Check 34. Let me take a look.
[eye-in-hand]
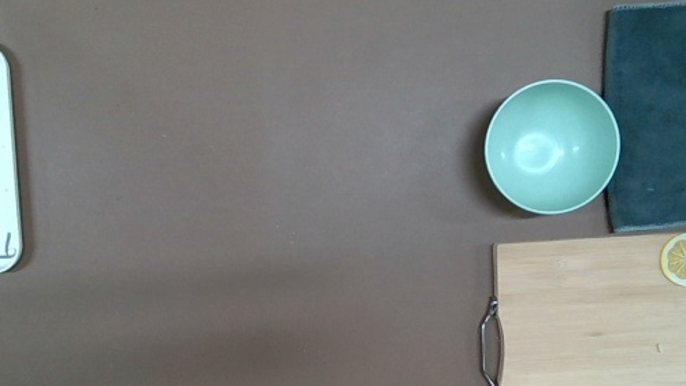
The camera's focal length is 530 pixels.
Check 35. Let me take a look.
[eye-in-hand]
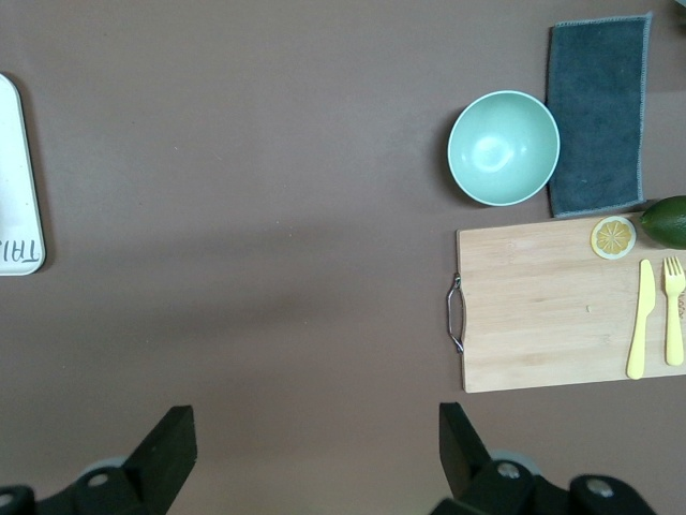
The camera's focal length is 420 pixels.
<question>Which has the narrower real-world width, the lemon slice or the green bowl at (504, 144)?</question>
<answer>The lemon slice</answer>
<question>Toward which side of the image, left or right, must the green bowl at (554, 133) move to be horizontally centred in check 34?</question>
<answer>Left</answer>
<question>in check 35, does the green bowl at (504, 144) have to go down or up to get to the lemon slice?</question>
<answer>Down</answer>
